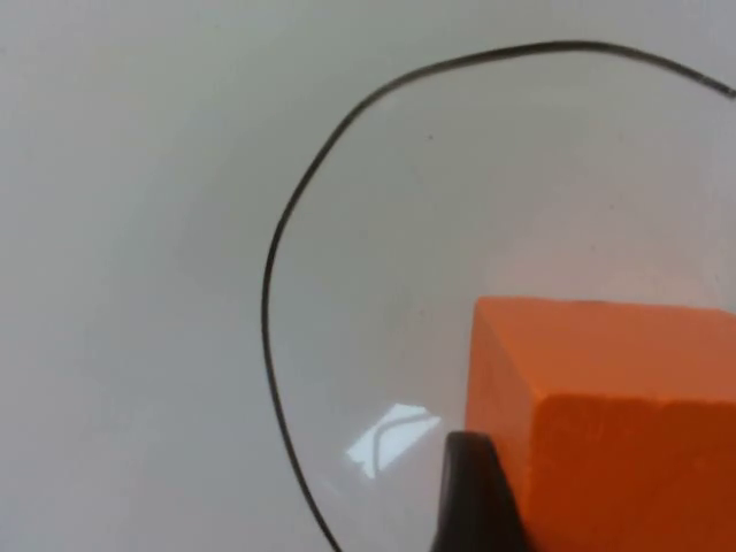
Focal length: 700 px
In the real scene, the spot at pixel x=688, y=116 and the spot at pixel x=605, y=317 are separated by 0.04m, point to point.
The estimated distance from the spot at pixel x=385, y=294 to the spot at pixel x=305, y=423 is 0.03m.
The camera is separated from the spot at pixel x=355, y=523 by 0.15m.
